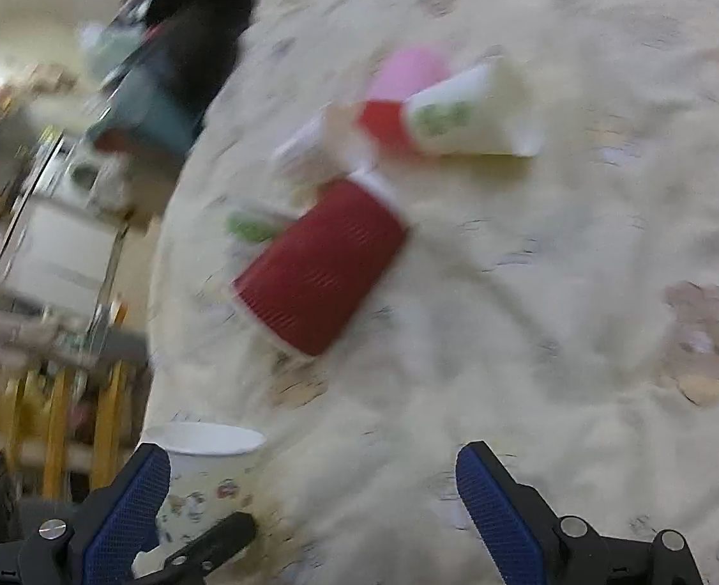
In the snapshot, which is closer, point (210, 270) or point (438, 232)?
point (438, 232)

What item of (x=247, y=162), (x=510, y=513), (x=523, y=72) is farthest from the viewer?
(x=247, y=162)

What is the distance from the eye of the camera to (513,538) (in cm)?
7.2

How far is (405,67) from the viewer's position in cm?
30.6

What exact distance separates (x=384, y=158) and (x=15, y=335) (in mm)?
1463

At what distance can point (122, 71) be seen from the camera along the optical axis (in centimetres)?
64.4

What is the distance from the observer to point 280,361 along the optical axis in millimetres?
321

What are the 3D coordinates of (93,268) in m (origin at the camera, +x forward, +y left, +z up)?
(2.202, 1.764, 0.215)

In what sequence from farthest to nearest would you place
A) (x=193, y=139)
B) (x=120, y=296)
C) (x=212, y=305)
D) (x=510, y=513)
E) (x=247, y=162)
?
(x=120, y=296) > (x=193, y=139) > (x=247, y=162) > (x=212, y=305) > (x=510, y=513)

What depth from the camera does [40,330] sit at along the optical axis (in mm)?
1127

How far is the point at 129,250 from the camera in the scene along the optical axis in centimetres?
223.6

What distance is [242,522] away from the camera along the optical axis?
171mm

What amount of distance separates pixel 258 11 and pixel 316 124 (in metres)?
0.696

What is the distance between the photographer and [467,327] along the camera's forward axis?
23.8cm

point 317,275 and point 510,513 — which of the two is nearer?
point 510,513

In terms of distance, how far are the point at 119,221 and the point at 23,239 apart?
1592mm

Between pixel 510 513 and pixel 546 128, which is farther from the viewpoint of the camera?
pixel 546 128

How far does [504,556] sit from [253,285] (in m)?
0.228

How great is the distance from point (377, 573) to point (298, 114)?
0.484 metres

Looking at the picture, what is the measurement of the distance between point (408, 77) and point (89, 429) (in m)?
2.104

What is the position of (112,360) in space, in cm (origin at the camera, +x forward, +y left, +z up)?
(136.9, 101.3, -26.0)

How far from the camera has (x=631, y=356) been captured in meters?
0.178

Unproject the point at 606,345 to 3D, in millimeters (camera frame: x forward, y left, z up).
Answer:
(189, -141, -25)
